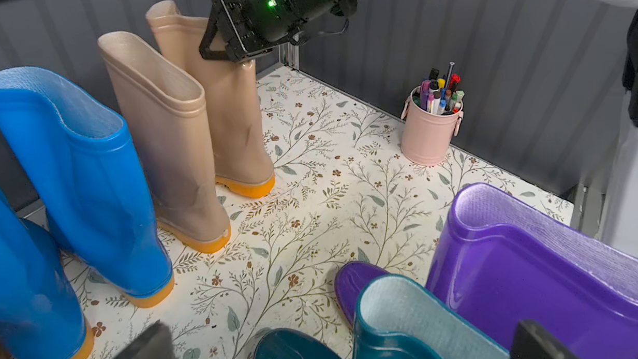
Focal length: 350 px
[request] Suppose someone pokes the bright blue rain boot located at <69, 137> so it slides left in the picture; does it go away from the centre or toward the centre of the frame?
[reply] Away from the centre
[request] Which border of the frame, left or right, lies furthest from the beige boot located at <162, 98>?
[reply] Right
